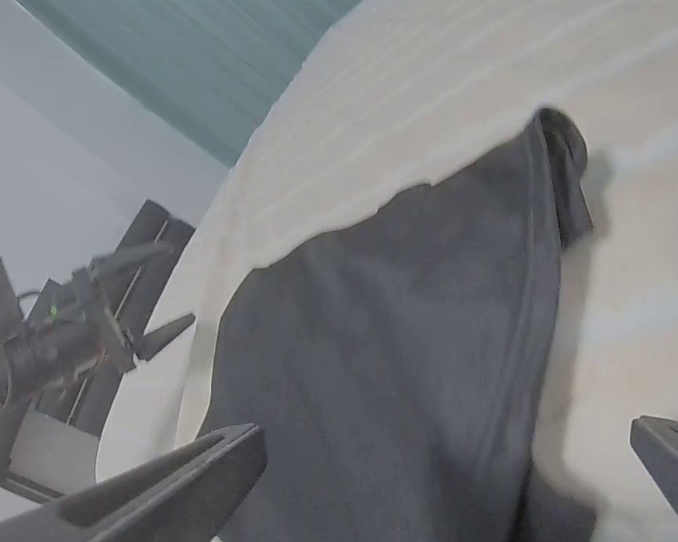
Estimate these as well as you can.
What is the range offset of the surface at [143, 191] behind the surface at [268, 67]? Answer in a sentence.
Relative to the surface at [268, 67], the surface at [143, 191] is further back by 0.35 metres.
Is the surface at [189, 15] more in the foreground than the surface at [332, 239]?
No
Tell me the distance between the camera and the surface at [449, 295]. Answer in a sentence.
From where the picture was taken, the surface at [449, 295] is about 0.17 metres away.
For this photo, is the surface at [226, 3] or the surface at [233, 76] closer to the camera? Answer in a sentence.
Between the surface at [226, 3] and the surface at [233, 76], the one more in the foreground is the surface at [226, 3].
